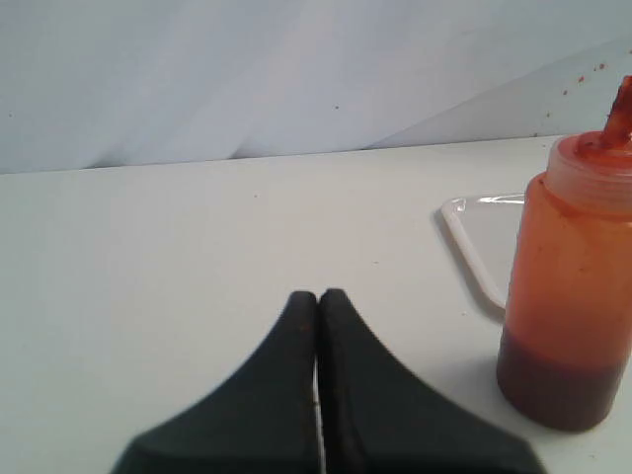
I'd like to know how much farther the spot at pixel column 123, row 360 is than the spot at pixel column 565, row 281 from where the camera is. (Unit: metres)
Roughly 0.129 meters farther from the camera.
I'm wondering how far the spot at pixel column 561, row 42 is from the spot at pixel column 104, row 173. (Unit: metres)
About 0.619 meters, straight-line.
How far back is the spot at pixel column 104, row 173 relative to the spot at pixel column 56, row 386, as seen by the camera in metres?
My estimate is 0.318 meters.
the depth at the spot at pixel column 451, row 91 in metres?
Close to 0.634 meters.
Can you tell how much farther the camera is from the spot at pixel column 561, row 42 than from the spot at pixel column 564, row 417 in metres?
by 0.314 meters
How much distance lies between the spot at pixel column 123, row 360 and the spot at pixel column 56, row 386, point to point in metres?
Around 0.048 meters, point to point.
